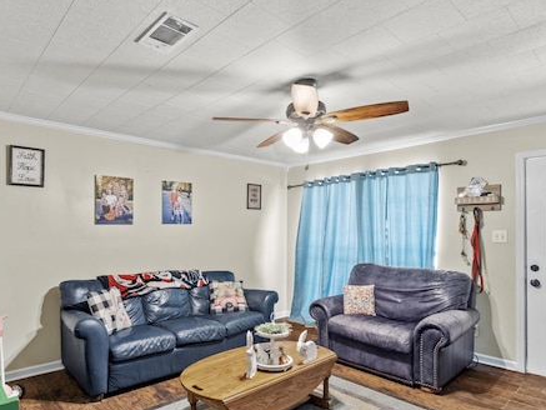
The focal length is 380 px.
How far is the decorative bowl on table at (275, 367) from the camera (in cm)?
253.1
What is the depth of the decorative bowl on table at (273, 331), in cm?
286.5
